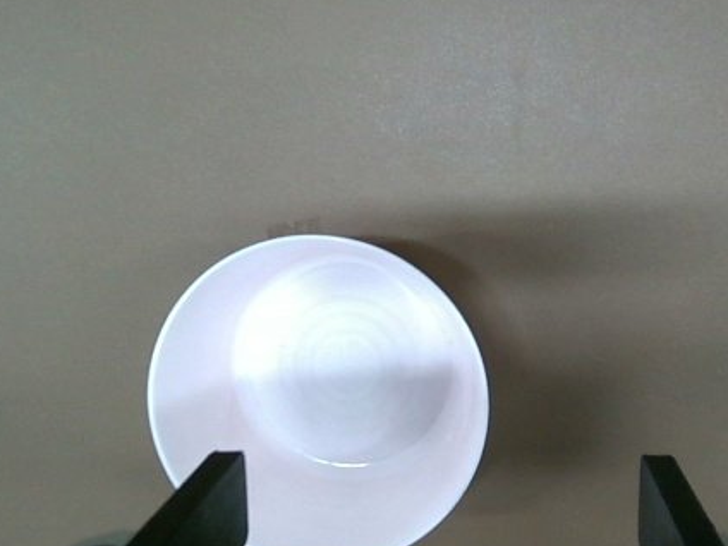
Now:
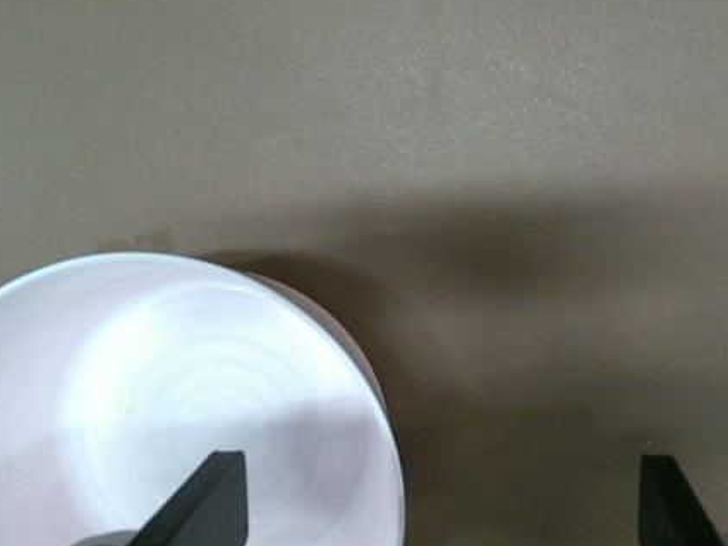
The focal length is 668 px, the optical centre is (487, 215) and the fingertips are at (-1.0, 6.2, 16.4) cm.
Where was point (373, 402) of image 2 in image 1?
[458, 352]
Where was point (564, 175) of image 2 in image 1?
[605, 198]
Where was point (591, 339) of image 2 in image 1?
[619, 317]
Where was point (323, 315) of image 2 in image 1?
[430, 285]
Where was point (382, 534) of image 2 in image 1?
[458, 445]
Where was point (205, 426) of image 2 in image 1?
[336, 361]
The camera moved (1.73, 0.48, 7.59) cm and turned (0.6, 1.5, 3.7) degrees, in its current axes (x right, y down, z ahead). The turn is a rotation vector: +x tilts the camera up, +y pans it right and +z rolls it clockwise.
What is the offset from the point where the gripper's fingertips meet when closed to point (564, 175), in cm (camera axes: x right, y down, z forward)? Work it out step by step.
Match in image 1: (605, 198)
Lens distortion: small
With the camera's turn undone = (605, 198) rotated by (-0.6, -1.5, -3.7) degrees = (586, 198)
Shift in y = 198 - 175 = 23 px
Pixels from centre = 198 - 215 = -17 px
Depth = (focal length * move down - pixels from centre * move ahead) / shift = (668 * 0.48 - (-17) * 7.59) / 23 = (320.64 - (-129.03)) / 23 = 449.67 / 23 = 19.6 cm
Right of the camera = (x - centre x) * depth / focal length = (564 - 487) * 19.6 / 668 = 2.3 cm
Down from the camera = (y - centre y) * depth / focal length = (175 - 215) * 19.6 / 668 = -1.2 cm
From the fingertips = (right, down, depth) - fingertips = (2.3, -1.2, 19.6) - (-1.0, 6.2, 16.4) = (3.3, -7.4, 3.2) cm
Between the fingers? no
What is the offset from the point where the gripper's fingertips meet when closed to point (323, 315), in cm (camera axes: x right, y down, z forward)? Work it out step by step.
Match in image 1: (430, 285)
Lens distortion: small
With the camera's turn undone = (430, 285) rotated by (-0.6, -1.5, -3.7) degrees = (417, 296)
Shift in x = 417 - 323 = 94 px
Pixels from centre = 417 - 487 = -70 px
Depth = (focal length * move right - pixels from centre * move ahead) / shift = (668 * 1.73 - (-70) * 7.59) / 94 = (1155.64 - (-531.3)) / 94 = 1686.94 / 94 = 17.9 cm
Right of the camera = (x - centre x) * depth / focal length = (323 - 487) * 17.9 / 668 = -4.4 cm
Down from the camera = (y - centre y) * depth / focal length = (315 - 215) * 17.9 / 668 = 2.7 cm
From the fingertips = (right, down, depth) - fingertips = (-4.4, 2.7, 17.9) - (-1.0, 6.2, 16.4) = (-3.4, -3.5, 1.5) cm
Between the fingers? no
